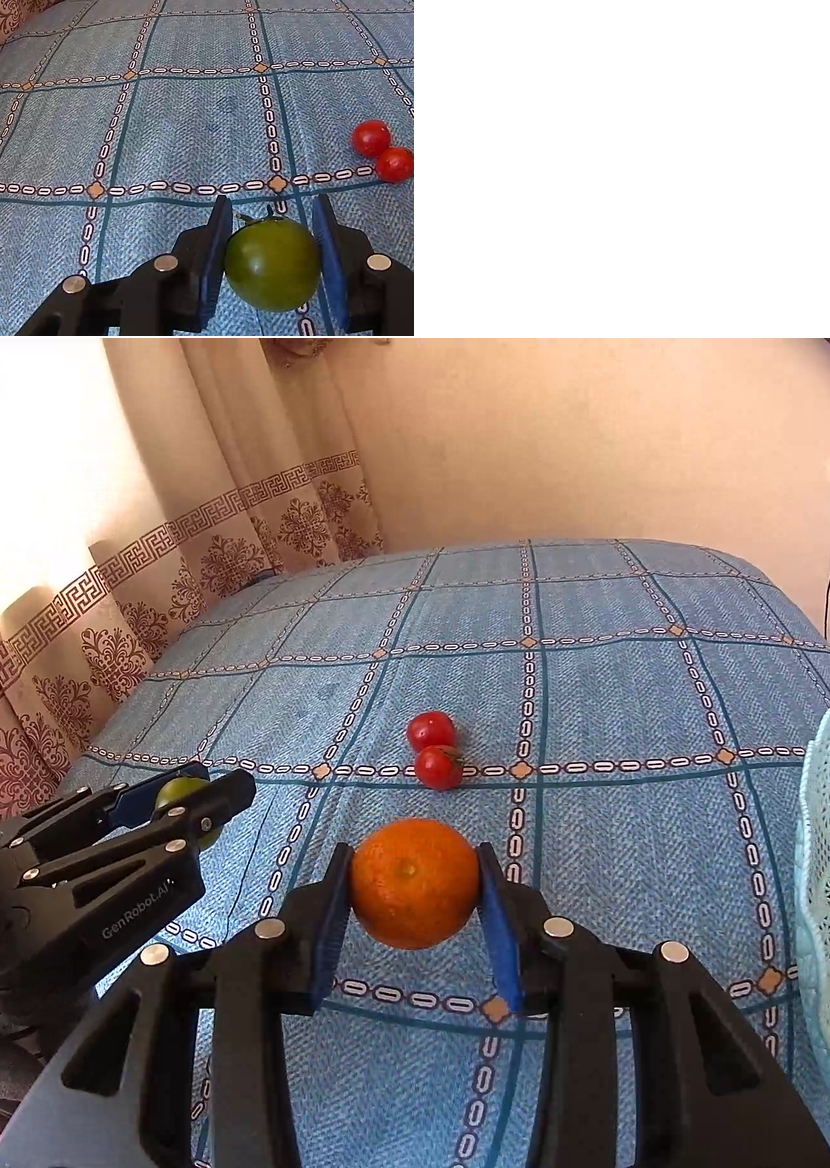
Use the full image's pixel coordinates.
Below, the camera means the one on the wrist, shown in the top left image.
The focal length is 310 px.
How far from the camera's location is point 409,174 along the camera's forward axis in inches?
6.99

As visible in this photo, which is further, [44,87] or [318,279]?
[44,87]

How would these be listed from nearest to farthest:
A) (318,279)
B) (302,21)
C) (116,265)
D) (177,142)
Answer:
(318,279) → (116,265) → (177,142) → (302,21)

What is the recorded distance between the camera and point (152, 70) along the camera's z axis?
0.949ft

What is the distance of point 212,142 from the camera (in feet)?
0.77

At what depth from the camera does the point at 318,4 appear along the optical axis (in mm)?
366

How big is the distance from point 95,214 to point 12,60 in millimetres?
284

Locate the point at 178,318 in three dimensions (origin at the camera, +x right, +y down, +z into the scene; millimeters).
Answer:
(-9, 40, 76)

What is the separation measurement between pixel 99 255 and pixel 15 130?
0.17 metres

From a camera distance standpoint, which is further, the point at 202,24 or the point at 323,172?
the point at 202,24

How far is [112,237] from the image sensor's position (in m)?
0.19

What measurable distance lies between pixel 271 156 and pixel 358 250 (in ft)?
0.46

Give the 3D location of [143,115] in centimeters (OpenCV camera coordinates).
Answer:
(-5.4, -4.2, 25.5)

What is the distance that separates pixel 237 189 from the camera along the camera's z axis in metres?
0.20

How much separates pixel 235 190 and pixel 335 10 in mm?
304

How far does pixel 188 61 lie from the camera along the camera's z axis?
0.971 ft

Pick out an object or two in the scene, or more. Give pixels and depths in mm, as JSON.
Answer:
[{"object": "bed", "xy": [199, 119], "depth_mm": 249}, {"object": "green tomato", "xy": [273, 266], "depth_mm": 96}]

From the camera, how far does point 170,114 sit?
25.5 centimetres
